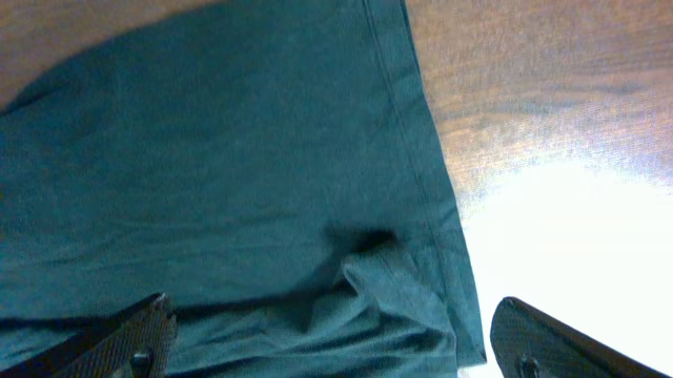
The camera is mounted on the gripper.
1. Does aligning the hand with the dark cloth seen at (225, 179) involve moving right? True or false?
false
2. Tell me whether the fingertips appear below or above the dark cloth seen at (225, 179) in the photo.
below
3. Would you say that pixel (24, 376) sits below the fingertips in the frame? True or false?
true
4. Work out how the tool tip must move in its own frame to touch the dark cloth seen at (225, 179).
92 mm to the left / 41 mm down / 191 mm forward
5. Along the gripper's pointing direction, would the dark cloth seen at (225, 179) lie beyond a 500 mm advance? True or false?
false
